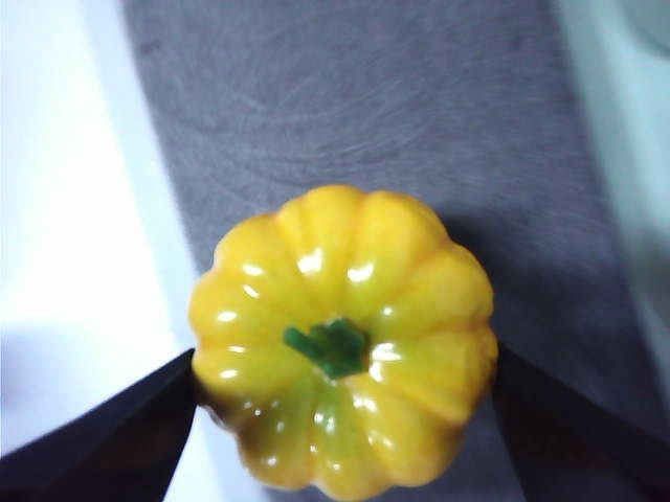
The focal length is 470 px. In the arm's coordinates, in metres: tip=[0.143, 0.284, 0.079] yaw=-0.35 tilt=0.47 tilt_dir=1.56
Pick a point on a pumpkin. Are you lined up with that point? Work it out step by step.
Pumpkin: pixel (340, 339)
Spot straight below the gripper: (347, 362)
Error right in the picture ≈ 0.004 m
Error up in the picture ≈ 0.010 m
Picture right, in the arm's axes = (cos(yaw), sin(yaw)) = (cos(-0.35), sin(-0.35)) = (0.939, -0.343)
Picture up, in the arm's axes = (-sin(yaw), cos(yaw)) = (0.343, 0.939)
Move = error right × picture right + error up × picture up = 0.004 × (0.939, -0.343) + 0.010 × (0.343, 0.939) = (0.007, 0.008) m
Target = tip + move = (0.143, 0.284) + (0.007, 0.008) = (0.150, 0.292) m
Length of the move = √(0.007² + 0.008²) = 0.011 m
Lined up (within 0.02 m)? 0.011 < 0.02, so yes
